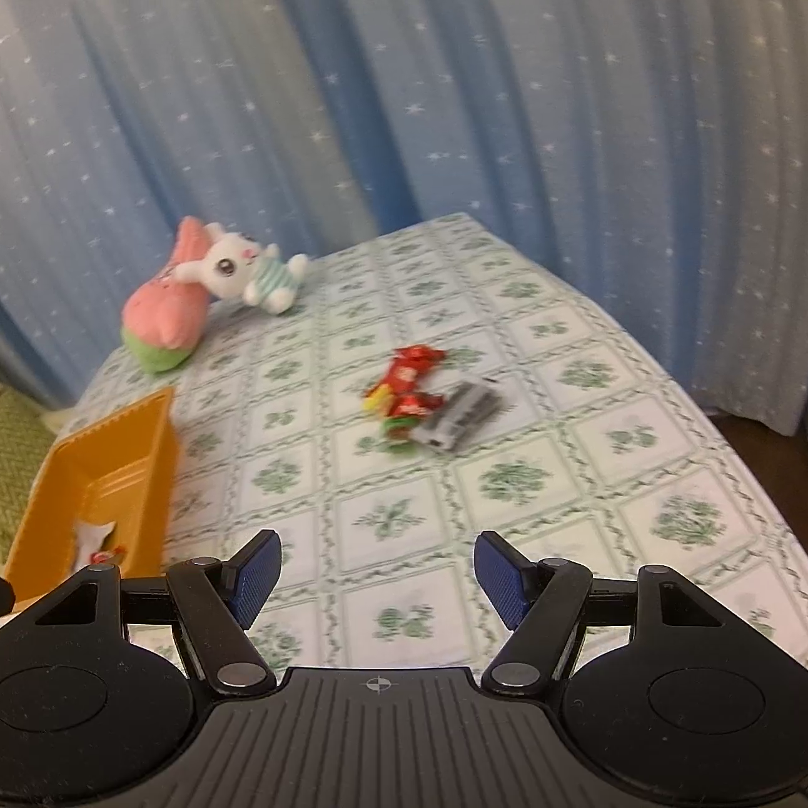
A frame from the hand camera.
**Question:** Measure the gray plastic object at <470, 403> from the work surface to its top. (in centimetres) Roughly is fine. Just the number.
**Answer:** 2

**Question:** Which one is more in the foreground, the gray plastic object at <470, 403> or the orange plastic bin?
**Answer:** gray plastic object

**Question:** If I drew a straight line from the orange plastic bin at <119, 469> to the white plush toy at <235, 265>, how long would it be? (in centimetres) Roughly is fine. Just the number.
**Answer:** 34

